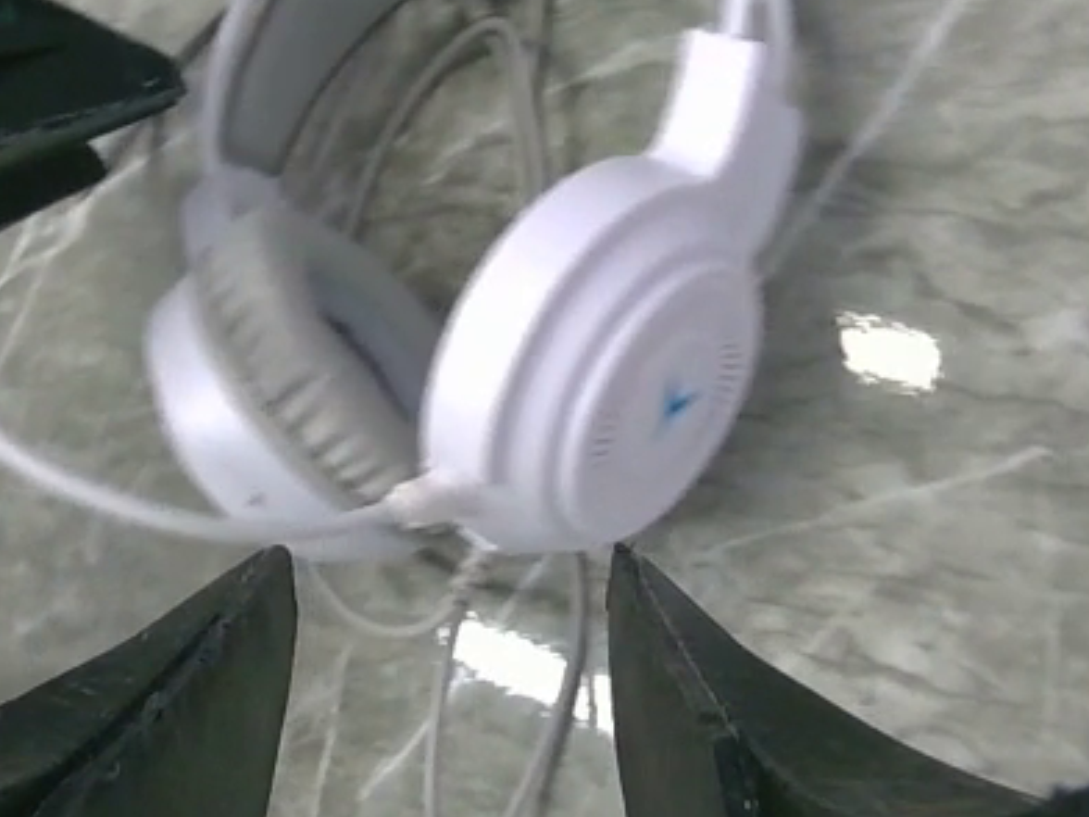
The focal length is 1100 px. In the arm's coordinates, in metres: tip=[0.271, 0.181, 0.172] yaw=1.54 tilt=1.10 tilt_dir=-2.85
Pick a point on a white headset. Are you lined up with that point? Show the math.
White headset: pixel (548, 418)
Where the gripper would land if lowered vertically: (805, 574)
Error right in the image ≈ -0.022 m
Error up in the image ≈ 0.031 m
Image right, in the arm's axes = (cos(yaw), sin(yaw)) = (cos(1.54), sin(1.54)) = (0.031, 1.000)
Image up, in the arm's axes = (-sin(yaw), cos(yaw)) = (-1.000, 0.031)
Move = error right × image right + error up × image up = -0.022 × (0.031, 1.000) + 0.031 × (-1.000, 0.031) = (-0.032, -0.021) m
Goal = tip + move = (0.271, 0.181) + (-0.032, -0.021) = (0.239, 0.160) m
Distance to move = √((-0.032)² + (-0.021)²) = 0.038 m
Lined up (within 0.02 m)? 0.038 ≥ 0.02, so no
